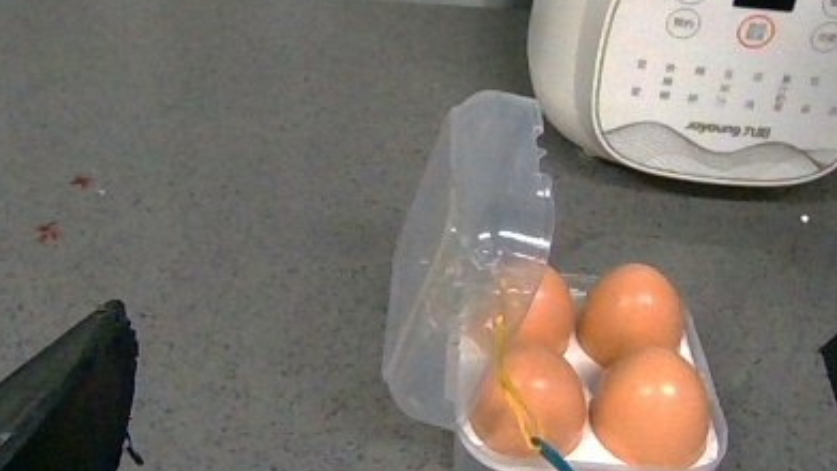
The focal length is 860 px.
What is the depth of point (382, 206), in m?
0.483
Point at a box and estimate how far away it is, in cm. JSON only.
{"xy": [480, 221], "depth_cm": 24.3}
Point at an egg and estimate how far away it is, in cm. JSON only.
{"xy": [651, 407], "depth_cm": 30.2}
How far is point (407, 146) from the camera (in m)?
0.541
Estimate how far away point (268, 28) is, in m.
0.696
